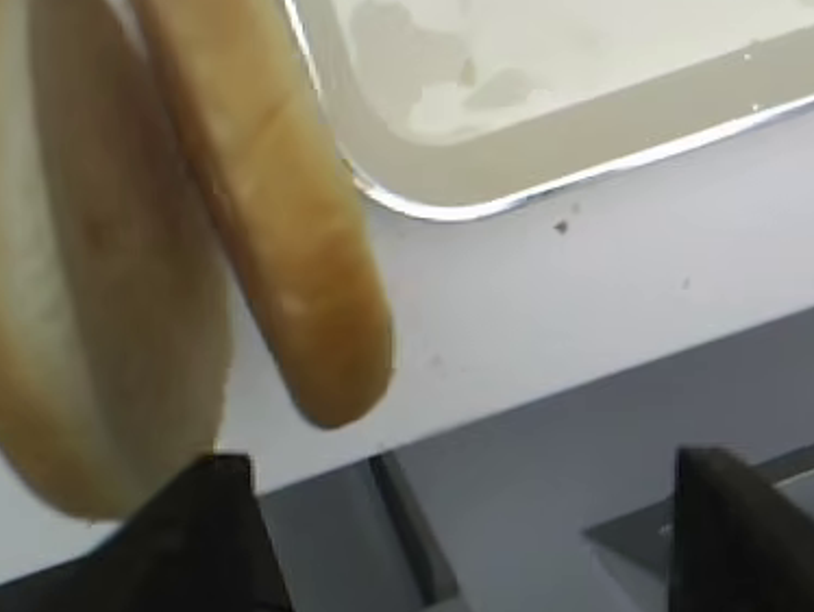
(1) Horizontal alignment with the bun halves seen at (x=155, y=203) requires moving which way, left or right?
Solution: left
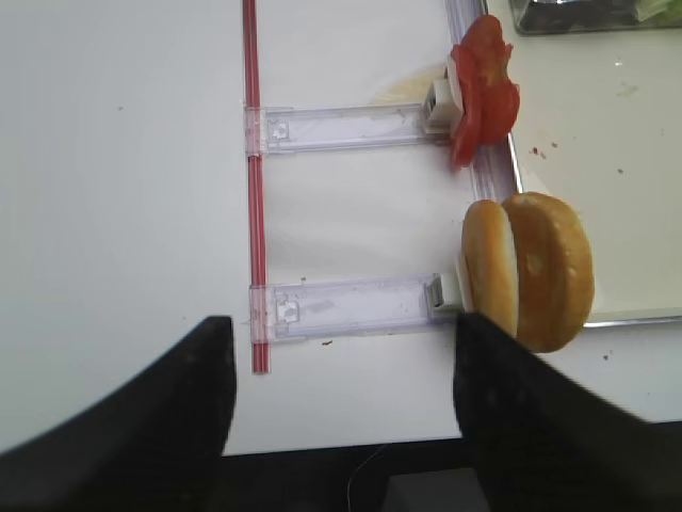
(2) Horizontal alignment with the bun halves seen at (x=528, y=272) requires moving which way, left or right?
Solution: right
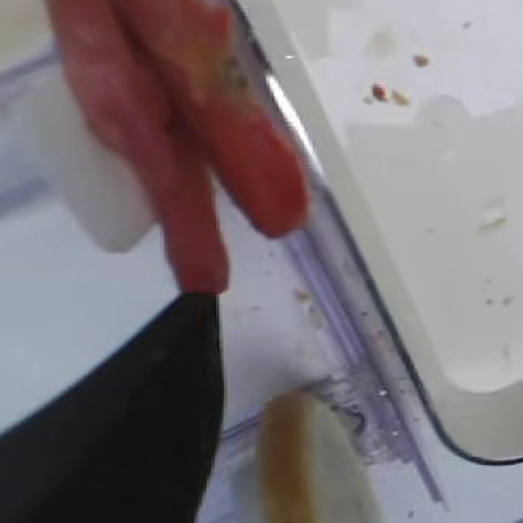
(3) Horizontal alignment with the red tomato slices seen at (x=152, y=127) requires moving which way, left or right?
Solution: left
